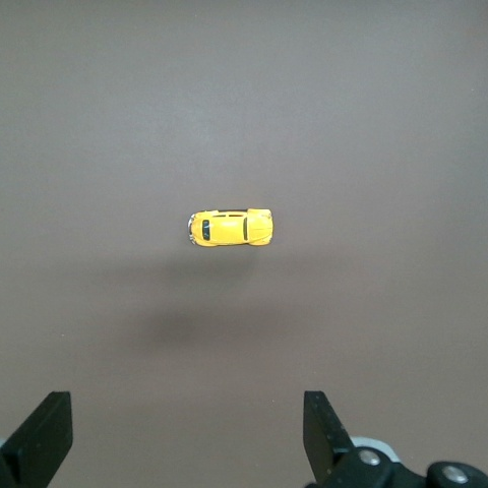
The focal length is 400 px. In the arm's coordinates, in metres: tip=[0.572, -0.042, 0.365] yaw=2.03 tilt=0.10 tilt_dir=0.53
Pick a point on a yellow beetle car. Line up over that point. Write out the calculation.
Yellow beetle car: at (211, 228)
Spot straight below the gripper: (203, 245)
Offset right in the picture ≈ 0.011 m
Offset up in the picture ≈ 0.024 m
Picture right, in the arm's axes = (cos(yaw), sin(yaw)) = (cos(2.03), sin(2.03)) = (-0.443, 0.896)
Picture up, in the arm's axes = (-sin(yaw), cos(yaw)) = (-0.896, -0.443)
Move = offset right × picture right + offset up × picture up = 0.011 × (-0.443, 0.896) + 0.024 × (-0.896, -0.443) = (-0.026, -0.001) m
Goal = tip + move = (0.572, -0.042) + (-0.026, -0.001) = (0.546, -0.043) m
Length of the move = √((-0.026)² + (-0.001)²) = 0.026 m
Lined up to begin with (within 0.02 m)? 0.026 ≥ 0.02, so no
